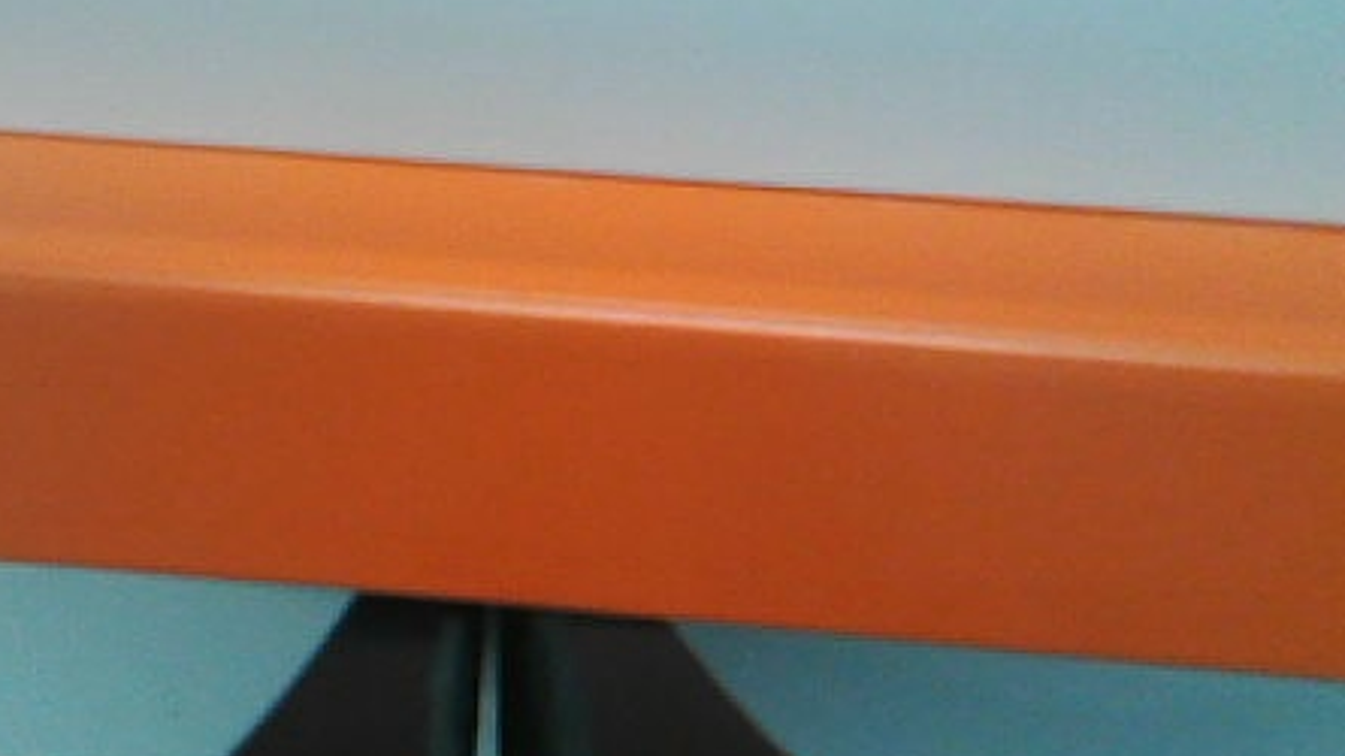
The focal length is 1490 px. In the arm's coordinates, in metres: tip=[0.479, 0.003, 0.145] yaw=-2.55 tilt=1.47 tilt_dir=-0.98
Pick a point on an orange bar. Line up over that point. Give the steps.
Orange bar: at (923, 418)
Spot straight below the gripper: (500, 592)
Offset right in the image: about 0.024 m
Offset up in the image: about -0.021 m (measured parallel to the ground, though from here the point appears above the landing spot)
Image right, in the arm's axes = (cos(yaw), sin(yaw)) = (cos(-2.55), sin(-2.55)) = (-0.830, -0.558)
Image up, in the arm's axes = (-sin(yaw), cos(yaw)) = (0.558, -0.830)
Move = offset right * image right + offset up * image up = 0.024 * (-0.830, -0.558) + (-0.021) * (0.558, -0.830) = (-0.032, 0.004) m
Goal = tip + move = (0.479, 0.003) + (-0.032, 0.004) = (0.447, 0.007) m
Length of the move = sqrt((-0.032)^2 + 0.004^2) = 0.032 m
Already lined up (within 0.02 m)? 0.032 >= 0.02, so no
